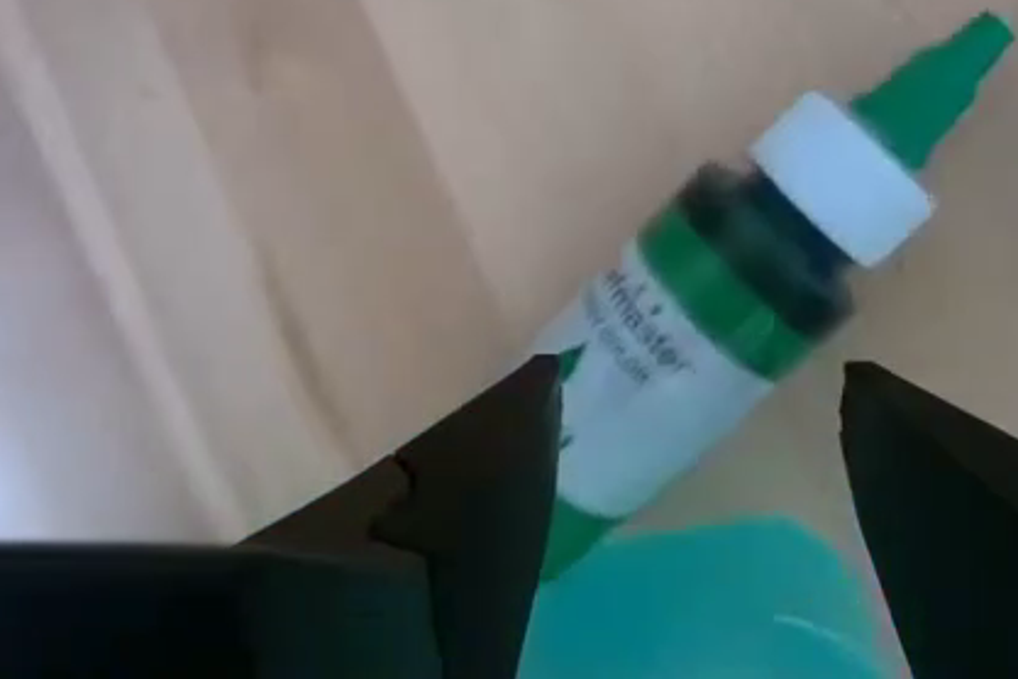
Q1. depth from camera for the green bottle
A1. 0.115 meters

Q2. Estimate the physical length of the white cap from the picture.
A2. 0.026 meters

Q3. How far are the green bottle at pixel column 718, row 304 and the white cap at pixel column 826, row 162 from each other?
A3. 0.025 meters

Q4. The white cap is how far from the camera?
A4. 0.113 meters

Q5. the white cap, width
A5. 0.014 meters

